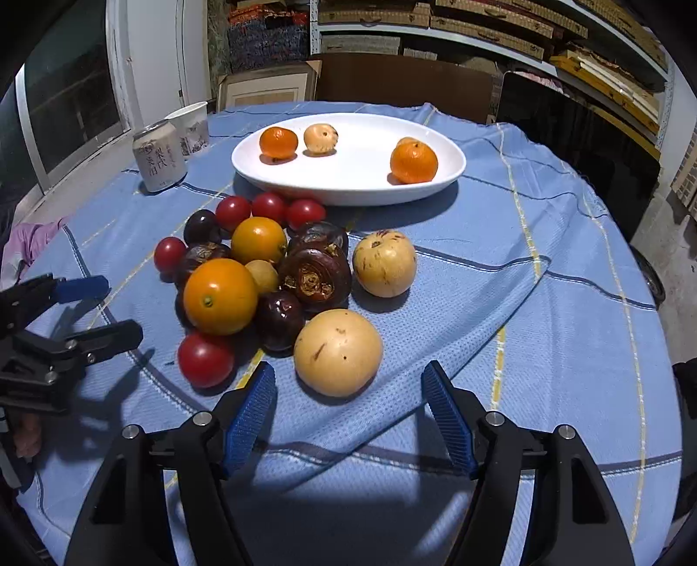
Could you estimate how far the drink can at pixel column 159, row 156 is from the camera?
The camera is 23.4 centimetres from the drink can at pixel column 159, row 156.
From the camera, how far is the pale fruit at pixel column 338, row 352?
Maybe 11.4 centimetres.
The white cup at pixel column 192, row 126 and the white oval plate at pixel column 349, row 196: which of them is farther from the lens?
Farther: the white cup
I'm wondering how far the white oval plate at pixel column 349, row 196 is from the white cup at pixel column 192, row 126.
roughly 31.4 centimetres
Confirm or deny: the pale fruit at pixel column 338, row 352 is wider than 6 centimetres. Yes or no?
no
